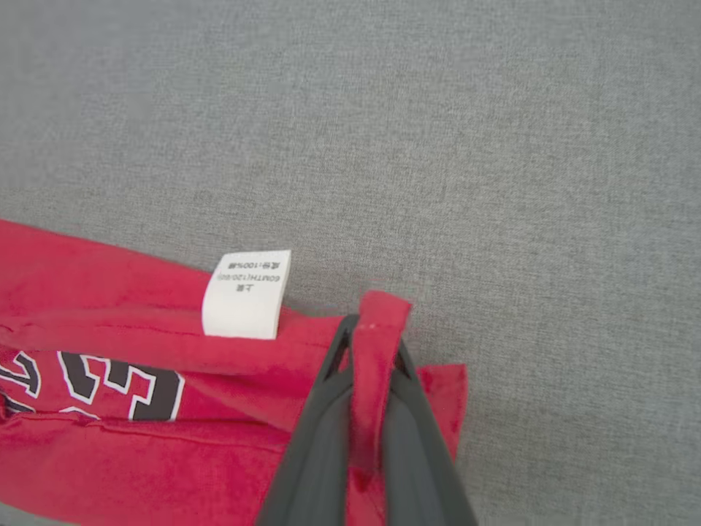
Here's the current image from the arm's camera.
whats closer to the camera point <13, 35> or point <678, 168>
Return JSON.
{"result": "point <678, 168>"}

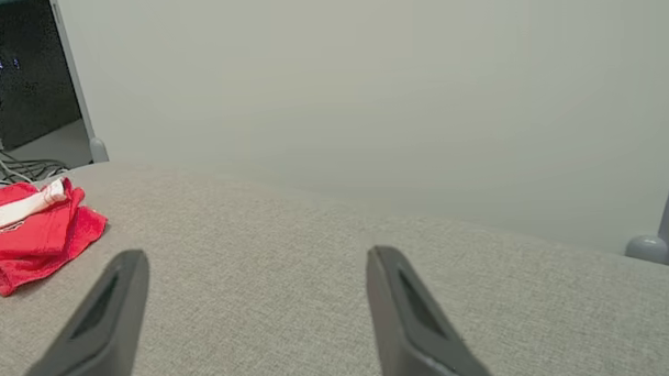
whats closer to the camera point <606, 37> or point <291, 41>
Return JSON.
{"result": "point <606, 37>"}

